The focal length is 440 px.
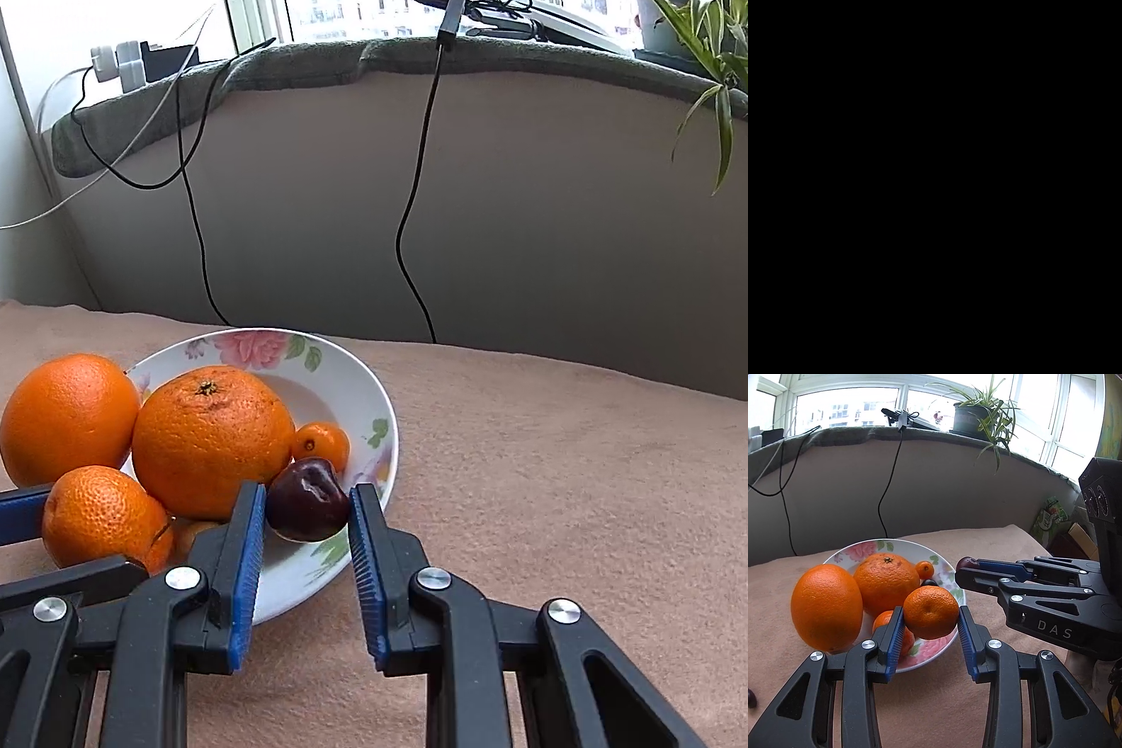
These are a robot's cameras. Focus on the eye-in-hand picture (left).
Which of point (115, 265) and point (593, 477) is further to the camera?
point (115, 265)

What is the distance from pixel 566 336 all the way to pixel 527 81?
0.235 metres

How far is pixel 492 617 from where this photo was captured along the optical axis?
0.069 meters

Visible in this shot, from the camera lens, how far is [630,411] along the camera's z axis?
228mm

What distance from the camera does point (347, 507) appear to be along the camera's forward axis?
113mm

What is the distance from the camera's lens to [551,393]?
24.2 centimetres

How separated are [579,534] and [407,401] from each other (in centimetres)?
11.9

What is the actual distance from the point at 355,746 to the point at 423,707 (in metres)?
0.029

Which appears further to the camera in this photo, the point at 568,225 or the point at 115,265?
the point at 115,265

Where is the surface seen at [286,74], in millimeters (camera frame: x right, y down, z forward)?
(-63, -255, 301)

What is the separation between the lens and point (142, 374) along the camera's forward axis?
0.770ft

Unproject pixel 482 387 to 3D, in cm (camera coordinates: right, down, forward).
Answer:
(6.4, 0.8, 25.0)

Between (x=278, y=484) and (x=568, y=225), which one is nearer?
(x=278, y=484)

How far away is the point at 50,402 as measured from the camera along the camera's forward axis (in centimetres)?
14.3

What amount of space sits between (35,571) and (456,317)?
396 millimetres

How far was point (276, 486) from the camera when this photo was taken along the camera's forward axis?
4.55 inches

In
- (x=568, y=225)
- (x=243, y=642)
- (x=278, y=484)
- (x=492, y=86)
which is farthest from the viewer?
(x=568, y=225)

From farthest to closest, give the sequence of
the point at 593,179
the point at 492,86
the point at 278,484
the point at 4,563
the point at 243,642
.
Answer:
the point at 593,179 → the point at 492,86 → the point at 4,563 → the point at 278,484 → the point at 243,642

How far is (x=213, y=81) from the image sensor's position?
1.014ft

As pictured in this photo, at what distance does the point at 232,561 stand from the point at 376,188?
1.113ft

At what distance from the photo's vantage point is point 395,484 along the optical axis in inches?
8.12

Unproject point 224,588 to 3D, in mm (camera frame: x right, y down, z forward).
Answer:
(-27, 41, 72)

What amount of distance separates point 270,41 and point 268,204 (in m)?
0.192
